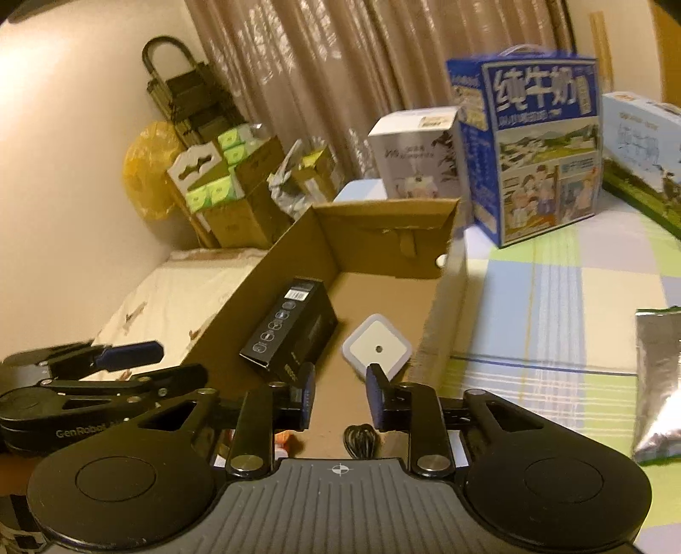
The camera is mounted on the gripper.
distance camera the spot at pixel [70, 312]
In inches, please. Its depth is about 44.8 inches.
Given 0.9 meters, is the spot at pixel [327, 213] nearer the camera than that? Yes.
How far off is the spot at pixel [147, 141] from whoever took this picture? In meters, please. 1.205 meters, roughly.
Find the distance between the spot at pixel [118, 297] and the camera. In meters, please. 1.365 meters from the camera.
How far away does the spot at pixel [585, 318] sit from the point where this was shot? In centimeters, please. It's 31.1 centimeters away.
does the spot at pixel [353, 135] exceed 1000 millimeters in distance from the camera Yes.
